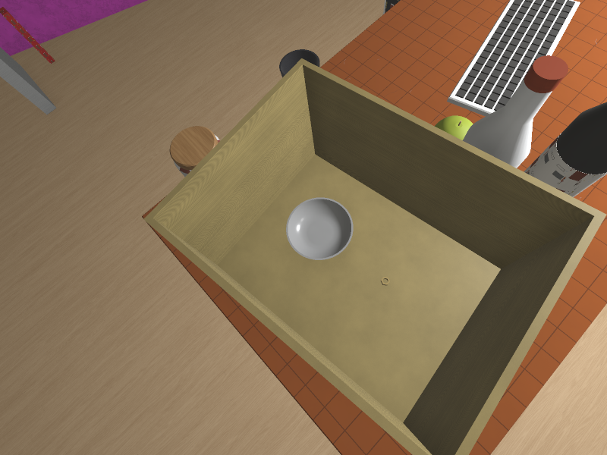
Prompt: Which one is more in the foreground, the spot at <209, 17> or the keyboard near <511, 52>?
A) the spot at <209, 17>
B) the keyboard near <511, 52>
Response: B) the keyboard near <511, 52>

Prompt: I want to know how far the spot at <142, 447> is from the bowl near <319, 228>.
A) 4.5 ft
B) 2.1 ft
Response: A) 4.5 ft

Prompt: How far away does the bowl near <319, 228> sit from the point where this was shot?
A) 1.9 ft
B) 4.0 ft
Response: A) 1.9 ft

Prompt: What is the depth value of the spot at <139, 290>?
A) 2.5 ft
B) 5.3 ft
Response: B) 5.3 ft

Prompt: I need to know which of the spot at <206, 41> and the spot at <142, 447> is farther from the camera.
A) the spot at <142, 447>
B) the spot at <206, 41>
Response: B) the spot at <206, 41>

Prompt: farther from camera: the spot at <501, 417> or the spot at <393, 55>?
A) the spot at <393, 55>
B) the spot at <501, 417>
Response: A) the spot at <393, 55>

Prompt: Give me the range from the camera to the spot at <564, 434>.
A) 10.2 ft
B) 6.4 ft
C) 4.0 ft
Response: C) 4.0 ft

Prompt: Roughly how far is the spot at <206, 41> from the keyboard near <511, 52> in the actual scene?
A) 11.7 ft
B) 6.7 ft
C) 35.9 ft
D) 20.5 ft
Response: B) 6.7 ft

